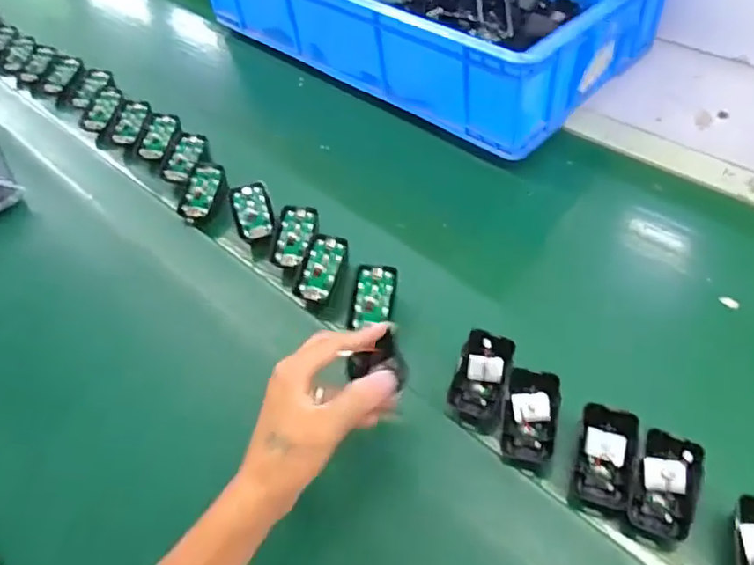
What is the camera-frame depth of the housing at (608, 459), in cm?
44.3
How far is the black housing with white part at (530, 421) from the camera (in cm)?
47.0
